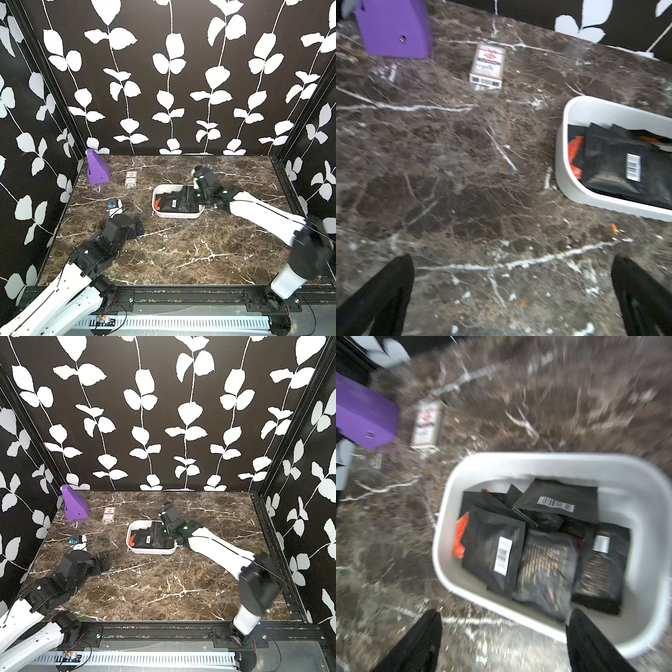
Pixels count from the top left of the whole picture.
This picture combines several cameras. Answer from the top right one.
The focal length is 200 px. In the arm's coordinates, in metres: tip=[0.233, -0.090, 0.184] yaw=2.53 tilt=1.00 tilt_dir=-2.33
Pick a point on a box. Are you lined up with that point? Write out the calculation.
Box: at (636, 210)
Spot straight below the gripper: (486, 271)
Gap right in the image ≈ 0.199 m
Gap up in the image ≈ 0.068 m
Image right, in the arm's axes = (cos(yaw), sin(yaw)) = (cos(2.53), sin(2.53)) = (-0.819, 0.574)
Image up, in the arm's axes = (-sin(yaw), cos(yaw)) = (-0.574, -0.819)
Move = gap right × image right + gap up × image up = 0.199 × (-0.819, 0.574) + 0.068 × (-0.574, -0.819) = (-0.202, 0.059) m
Goal = tip + move = (0.233, -0.090) + (-0.202, 0.059) = (0.031, -0.031) m
Length of the move = √((-0.202)² + 0.059²) = 0.210 m
Lined up (within 0.02 m)? 0.210 ≥ 0.02, so no
